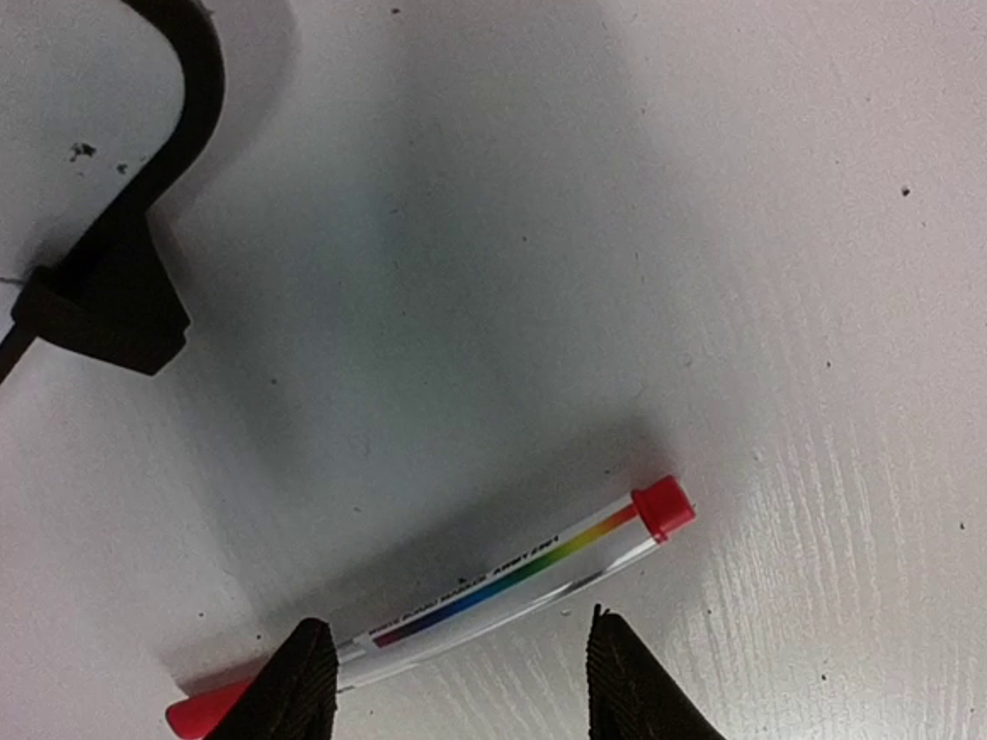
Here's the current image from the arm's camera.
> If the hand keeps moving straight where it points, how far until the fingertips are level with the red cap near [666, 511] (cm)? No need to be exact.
1
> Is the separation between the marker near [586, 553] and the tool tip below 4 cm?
yes
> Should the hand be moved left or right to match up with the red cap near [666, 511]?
right
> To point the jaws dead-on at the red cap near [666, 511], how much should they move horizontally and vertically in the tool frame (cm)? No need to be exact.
right by 3, up by 2
